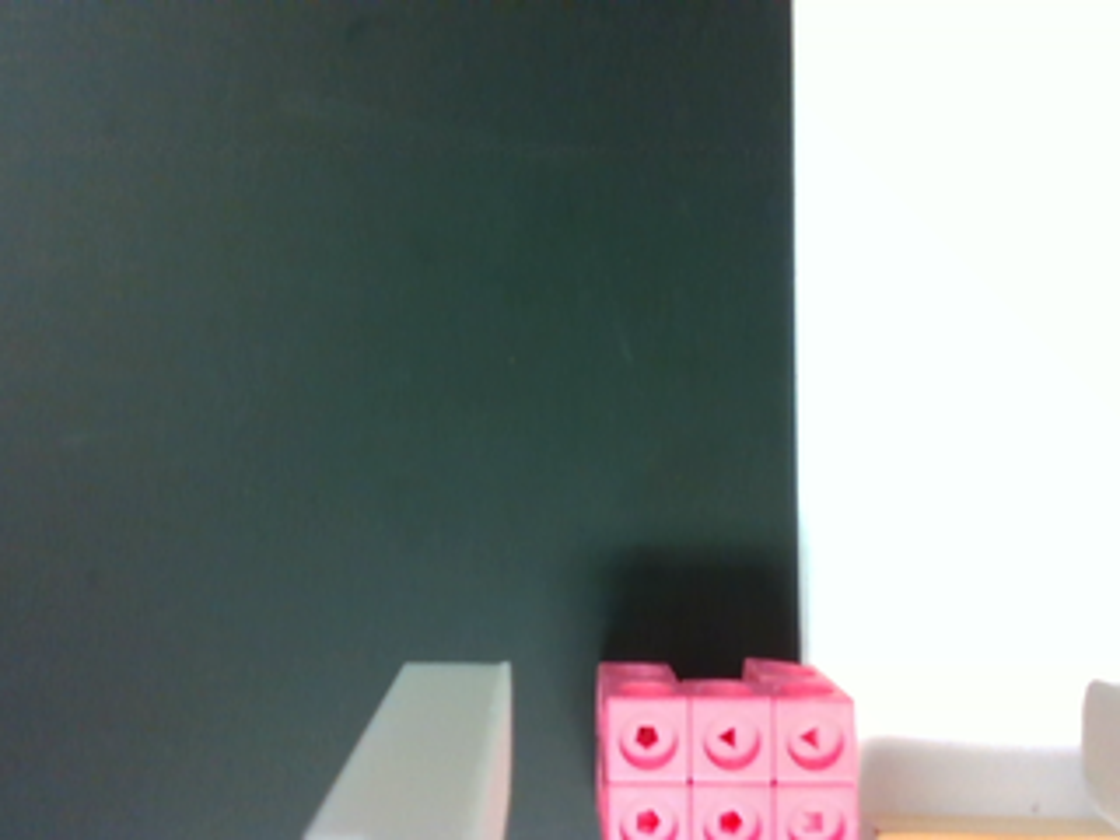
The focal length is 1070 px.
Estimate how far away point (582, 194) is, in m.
0.297
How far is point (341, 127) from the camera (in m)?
0.296
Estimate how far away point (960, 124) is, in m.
0.299
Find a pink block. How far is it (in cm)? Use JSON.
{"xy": [729, 708], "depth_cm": 25.5}
